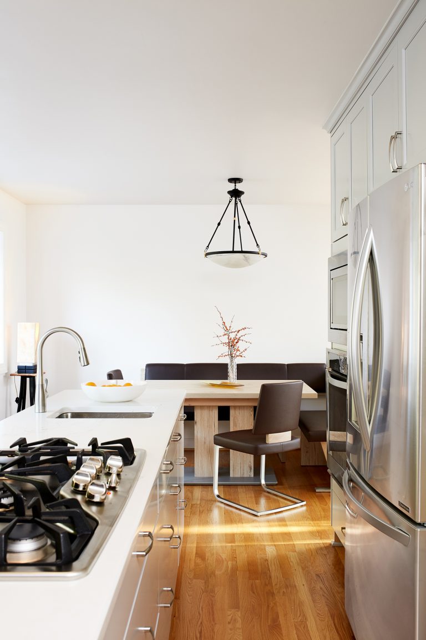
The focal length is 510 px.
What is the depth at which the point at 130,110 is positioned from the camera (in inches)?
125

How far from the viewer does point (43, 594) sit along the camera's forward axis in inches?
29.2

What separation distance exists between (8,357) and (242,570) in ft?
12.5

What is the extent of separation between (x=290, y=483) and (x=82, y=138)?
310cm

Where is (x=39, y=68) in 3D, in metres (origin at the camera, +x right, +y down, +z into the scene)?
(-0.91, -1.31, 2.65)

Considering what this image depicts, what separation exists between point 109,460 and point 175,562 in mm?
1191

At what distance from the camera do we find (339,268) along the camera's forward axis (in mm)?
2828

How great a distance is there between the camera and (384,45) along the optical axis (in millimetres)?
2229

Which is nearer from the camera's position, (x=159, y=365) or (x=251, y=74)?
(x=251, y=74)

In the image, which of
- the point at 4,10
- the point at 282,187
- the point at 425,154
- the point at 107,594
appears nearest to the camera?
the point at 107,594

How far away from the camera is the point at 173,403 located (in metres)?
2.55

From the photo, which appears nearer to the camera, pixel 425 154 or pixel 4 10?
pixel 425 154

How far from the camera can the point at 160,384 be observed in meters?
4.36

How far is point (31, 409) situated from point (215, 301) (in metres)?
3.78

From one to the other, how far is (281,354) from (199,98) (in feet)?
11.5

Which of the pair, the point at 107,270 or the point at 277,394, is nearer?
the point at 277,394

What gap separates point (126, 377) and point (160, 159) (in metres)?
2.76

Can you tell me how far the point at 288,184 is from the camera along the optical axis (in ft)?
16.3

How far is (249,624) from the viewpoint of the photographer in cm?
216

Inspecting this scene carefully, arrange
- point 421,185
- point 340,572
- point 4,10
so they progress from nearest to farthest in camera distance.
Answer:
1. point 421,185
2. point 4,10
3. point 340,572

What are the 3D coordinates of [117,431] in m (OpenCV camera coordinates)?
(-0.36, 0.42, 1.91)

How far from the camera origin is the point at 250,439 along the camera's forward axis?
3.46 m

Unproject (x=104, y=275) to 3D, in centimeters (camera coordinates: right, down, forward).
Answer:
(-128, -53, 598)
